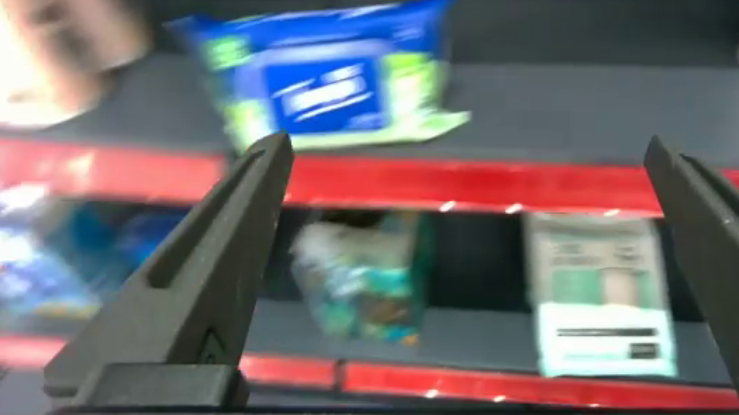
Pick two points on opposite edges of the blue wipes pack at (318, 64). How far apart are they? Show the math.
Real size ≈ 10.6 cm
Endpoints: (314, 11), (325, 146)
Apparent size = √((325 - 314)² + (146 - 11)²) = 135 px
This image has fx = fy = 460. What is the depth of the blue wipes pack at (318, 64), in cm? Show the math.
Distance from the camera = focal length · real size / apparent size = 460 · 10.6 / 135 = 36.1 cm
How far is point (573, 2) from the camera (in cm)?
54.9
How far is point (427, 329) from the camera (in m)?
0.70
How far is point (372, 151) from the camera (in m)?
0.38
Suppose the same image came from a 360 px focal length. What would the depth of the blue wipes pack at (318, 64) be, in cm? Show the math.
Distance from the camera = focal length · real size / apparent size = 360 · 10.6 / 135 = 28.3 cm
